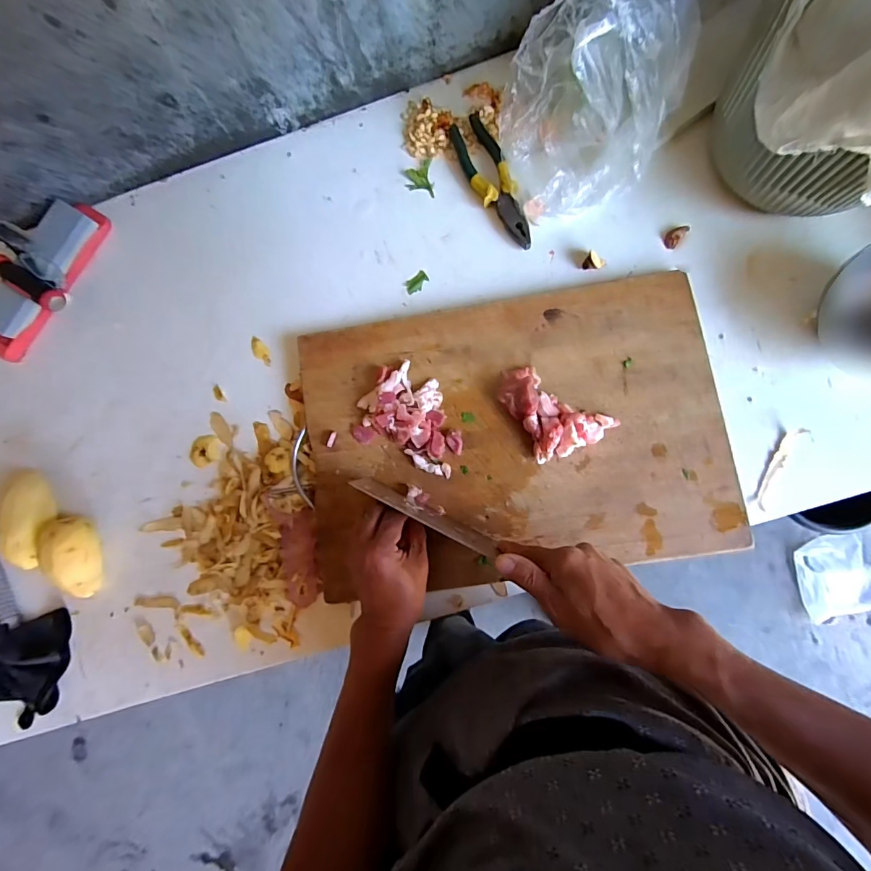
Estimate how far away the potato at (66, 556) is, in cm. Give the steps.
Edge pixels: (73, 514), (73, 598)
Physical span parallel to the image plane ~ 10.5 cm
Apparent span = 598 - 514 = 84 px
Focal length ~ 440 px
Depth = focal length * physical span / apparent span = 440 * 10.5 / 84 = 55.0 cm
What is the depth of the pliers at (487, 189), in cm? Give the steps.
Edge pixels: (469, 118), (531, 243)
Physical span parallel to the image plane ~ 18.3 cm
Apparent span = sqrt((531 - 469)**2 + (243 - 118)**2) = 140 px
Depth = focal length * physical span / apparent span = 440 * 18.3 / 140 = 57.5 cm
